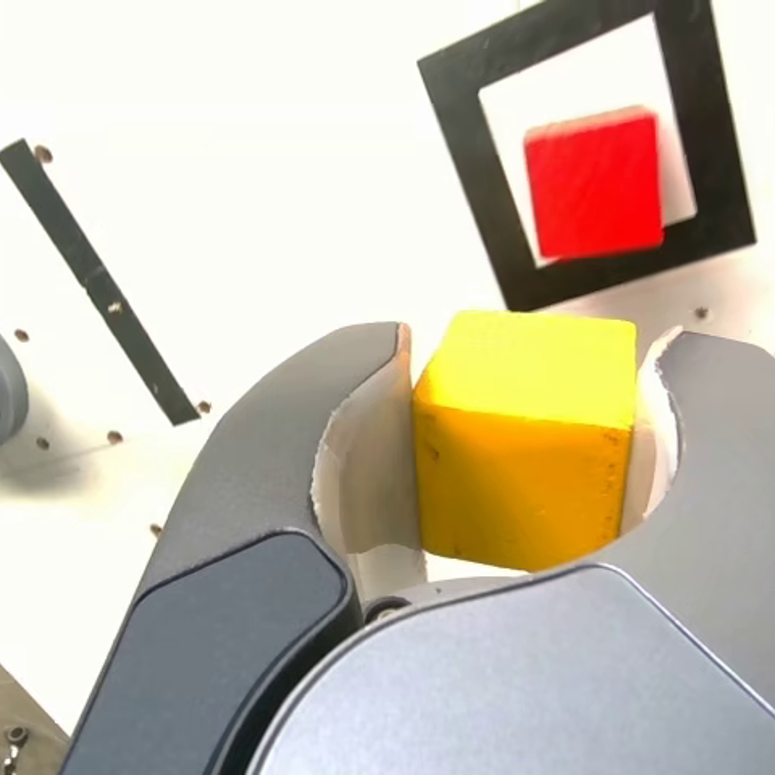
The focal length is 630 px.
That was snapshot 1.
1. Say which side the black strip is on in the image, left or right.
left
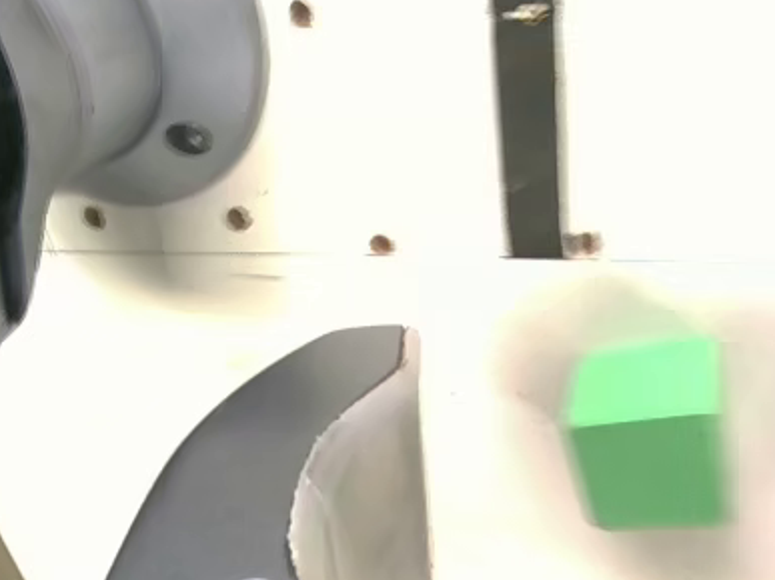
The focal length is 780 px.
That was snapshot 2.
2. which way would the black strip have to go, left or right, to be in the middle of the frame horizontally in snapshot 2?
left
